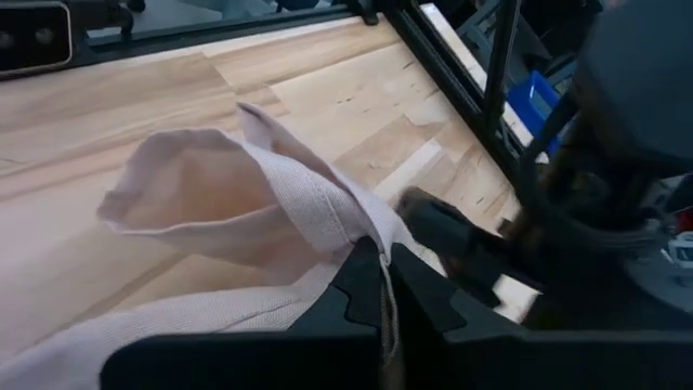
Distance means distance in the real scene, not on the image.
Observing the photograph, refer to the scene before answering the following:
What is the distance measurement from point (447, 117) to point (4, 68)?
1.434 ft

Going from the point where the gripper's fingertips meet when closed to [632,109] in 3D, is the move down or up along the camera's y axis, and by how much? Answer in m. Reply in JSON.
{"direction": "up", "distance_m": 0.048}

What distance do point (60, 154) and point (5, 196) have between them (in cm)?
3.3

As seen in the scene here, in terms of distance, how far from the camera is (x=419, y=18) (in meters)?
0.516

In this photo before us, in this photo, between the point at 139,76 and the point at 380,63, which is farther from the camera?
the point at 380,63

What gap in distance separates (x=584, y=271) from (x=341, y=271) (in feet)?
0.428

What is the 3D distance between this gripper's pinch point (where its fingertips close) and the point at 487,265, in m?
0.097

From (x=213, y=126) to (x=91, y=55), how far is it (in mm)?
86

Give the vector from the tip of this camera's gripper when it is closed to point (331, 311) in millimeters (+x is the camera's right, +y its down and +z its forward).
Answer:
(-13, 2, -46)

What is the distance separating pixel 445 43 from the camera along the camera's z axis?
1.765ft

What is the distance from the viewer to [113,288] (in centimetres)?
18.5

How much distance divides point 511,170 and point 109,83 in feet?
1.593

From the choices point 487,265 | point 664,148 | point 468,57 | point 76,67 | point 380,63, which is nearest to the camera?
point 664,148

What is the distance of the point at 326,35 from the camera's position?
39.2 cm

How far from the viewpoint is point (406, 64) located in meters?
0.473

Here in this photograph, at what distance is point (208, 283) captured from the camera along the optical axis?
21.3 centimetres

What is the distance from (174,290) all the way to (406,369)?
17.0 centimetres

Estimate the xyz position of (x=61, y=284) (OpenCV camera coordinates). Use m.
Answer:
(-0.143, 0.044, 0.173)

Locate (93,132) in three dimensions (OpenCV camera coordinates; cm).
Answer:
(-15.4, -3.9, 21.0)

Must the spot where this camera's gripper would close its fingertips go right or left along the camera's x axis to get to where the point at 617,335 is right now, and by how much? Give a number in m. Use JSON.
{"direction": "right", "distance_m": 0.019}

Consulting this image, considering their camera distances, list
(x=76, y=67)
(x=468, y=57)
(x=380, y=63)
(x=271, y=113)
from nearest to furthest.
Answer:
(x=76, y=67) < (x=271, y=113) < (x=380, y=63) < (x=468, y=57)

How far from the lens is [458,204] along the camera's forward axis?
40.9 centimetres

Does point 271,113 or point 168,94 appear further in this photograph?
point 271,113

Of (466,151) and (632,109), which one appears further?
(466,151)

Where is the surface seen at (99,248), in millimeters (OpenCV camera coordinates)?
(-135, 28, 188)

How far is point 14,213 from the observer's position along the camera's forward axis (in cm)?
17.3

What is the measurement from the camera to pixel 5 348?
0.154 metres
